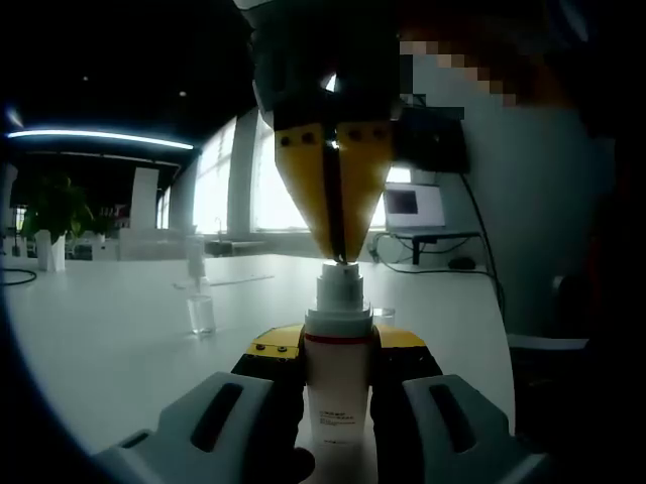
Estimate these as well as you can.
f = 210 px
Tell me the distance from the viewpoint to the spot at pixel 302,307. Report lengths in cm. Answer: about 35.9 centimeters
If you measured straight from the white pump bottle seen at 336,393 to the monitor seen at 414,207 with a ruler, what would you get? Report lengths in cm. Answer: about 101.9 centimeters
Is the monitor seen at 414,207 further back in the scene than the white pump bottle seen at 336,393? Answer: yes
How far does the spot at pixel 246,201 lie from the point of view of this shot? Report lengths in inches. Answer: about 94.5 inches
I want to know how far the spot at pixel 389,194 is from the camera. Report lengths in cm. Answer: about 99.7 centimeters
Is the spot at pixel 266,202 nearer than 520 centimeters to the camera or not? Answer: yes
